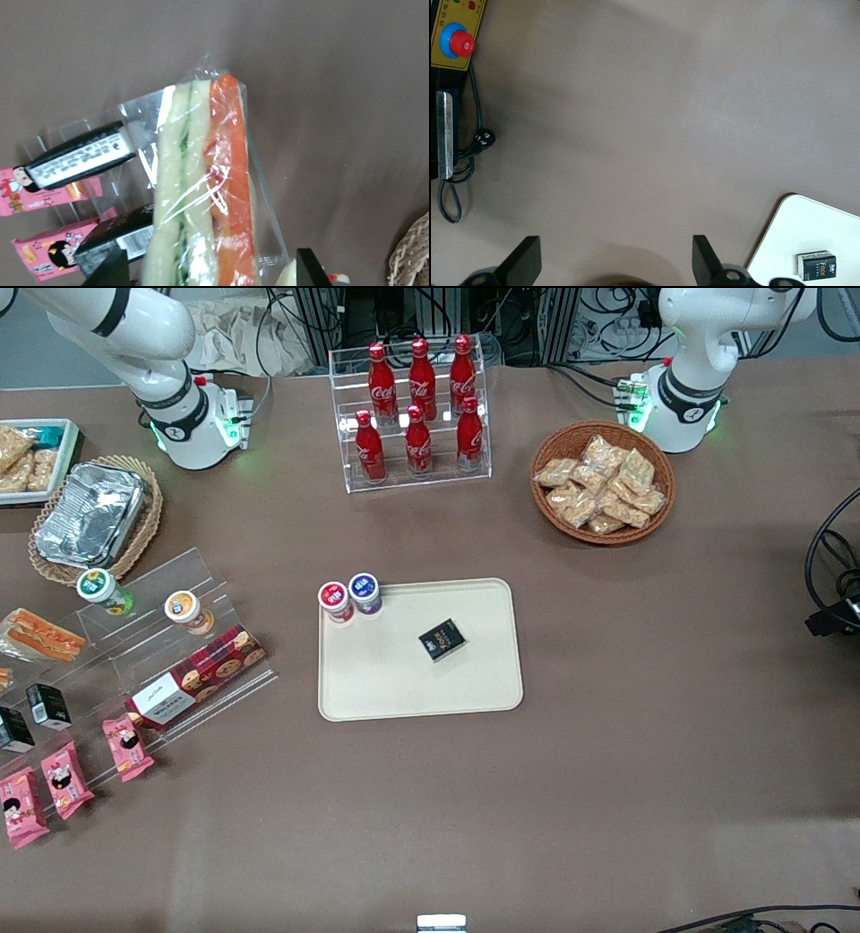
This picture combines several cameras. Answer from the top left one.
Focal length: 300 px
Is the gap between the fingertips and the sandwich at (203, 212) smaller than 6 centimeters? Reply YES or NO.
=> YES.
